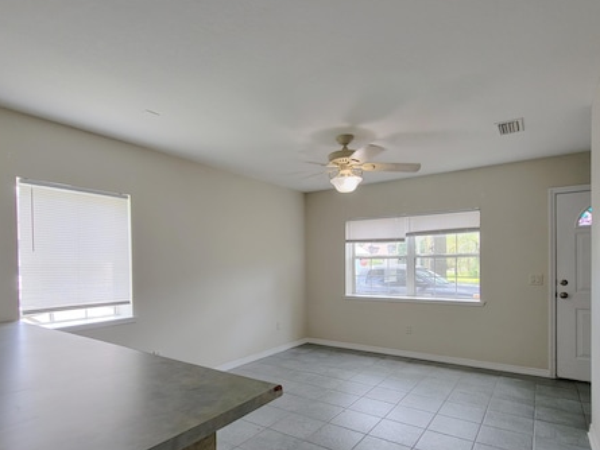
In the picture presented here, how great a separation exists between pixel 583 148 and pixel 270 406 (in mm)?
4200

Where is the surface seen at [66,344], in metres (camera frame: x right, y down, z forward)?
(-1.24, 0.63, 1.79)

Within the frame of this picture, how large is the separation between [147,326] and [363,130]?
9.25 ft

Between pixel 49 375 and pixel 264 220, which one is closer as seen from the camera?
pixel 49 375

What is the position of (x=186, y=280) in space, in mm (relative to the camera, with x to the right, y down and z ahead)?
(-1292, 649, 3967)

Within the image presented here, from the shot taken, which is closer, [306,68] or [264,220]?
[306,68]

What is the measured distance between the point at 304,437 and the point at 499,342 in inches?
116

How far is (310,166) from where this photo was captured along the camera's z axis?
447 centimetres

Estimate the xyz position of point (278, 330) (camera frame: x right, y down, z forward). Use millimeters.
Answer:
(-339, 1631, 5305)

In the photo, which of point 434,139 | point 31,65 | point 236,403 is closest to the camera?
point 236,403

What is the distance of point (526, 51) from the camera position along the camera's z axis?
218 centimetres

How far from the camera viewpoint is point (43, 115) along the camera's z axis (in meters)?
2.84

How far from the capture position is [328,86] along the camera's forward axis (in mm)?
2505

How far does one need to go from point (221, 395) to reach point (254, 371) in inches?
138

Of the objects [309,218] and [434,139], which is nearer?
[434,139]

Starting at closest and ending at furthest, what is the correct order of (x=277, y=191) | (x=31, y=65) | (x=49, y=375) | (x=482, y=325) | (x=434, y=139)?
(x=49, y=375) < (x=31, y=65) < (x=434, y=139) < (x=482, y=325) < (x=277, y=191)

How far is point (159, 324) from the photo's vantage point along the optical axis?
3612 millimetres

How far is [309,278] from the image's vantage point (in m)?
5.97

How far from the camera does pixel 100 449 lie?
748 millimetres

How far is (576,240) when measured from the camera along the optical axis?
409 cm

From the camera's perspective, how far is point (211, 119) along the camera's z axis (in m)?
2.99

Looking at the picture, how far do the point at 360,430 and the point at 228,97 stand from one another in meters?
2.77

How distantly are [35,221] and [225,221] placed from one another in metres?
2.09
